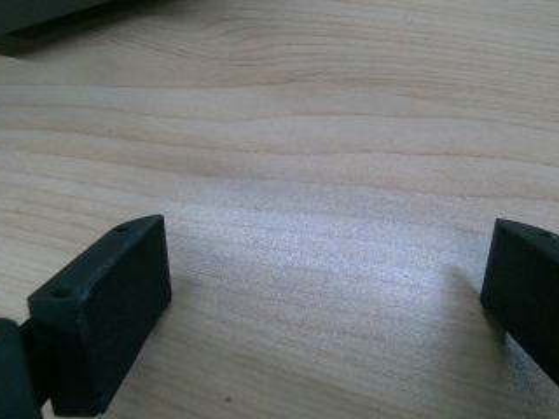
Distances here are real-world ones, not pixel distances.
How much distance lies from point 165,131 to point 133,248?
4.0 centimetres

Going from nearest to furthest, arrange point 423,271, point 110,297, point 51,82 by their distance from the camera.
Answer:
point 110,297, point 423,271, point 51,82

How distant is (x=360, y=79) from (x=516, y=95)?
0.125 feet

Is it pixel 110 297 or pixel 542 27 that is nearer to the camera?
pixel 110 297

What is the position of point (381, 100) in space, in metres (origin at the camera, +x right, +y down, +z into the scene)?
(0.024, -0.026, 0.089)

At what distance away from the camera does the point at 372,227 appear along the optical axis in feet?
0.241

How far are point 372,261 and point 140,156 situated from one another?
0.173 feet

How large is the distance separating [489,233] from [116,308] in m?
0.067

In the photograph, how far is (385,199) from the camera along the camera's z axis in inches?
3.01

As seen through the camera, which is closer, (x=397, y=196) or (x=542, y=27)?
(x=397, y=196)

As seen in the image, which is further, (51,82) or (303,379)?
(51,82)

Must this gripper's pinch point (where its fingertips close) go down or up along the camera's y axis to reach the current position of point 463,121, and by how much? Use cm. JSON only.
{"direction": "up", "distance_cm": 2.7}

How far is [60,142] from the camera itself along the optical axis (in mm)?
84

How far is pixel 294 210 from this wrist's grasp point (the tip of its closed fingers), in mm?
38

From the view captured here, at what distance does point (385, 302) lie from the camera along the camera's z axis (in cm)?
6.7

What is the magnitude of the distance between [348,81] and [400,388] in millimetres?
68

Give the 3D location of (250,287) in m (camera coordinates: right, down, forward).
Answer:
(-0.005, 0.014, 0.068)

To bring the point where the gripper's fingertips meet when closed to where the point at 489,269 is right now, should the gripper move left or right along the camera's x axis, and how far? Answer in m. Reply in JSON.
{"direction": "right", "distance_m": 0.021}

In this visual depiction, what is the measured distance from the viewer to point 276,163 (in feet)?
0.265

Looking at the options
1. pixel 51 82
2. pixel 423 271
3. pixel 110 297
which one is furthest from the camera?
pixel 51 82

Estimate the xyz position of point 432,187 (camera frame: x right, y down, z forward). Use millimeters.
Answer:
(32, -5, 78)

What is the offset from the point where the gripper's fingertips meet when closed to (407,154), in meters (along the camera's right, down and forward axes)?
(0.016, -0.018, -0.030)

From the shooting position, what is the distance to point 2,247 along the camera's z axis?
0.072 m

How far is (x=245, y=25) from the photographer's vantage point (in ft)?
0.333

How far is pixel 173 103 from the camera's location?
0.089 meters

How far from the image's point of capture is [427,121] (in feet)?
0.283
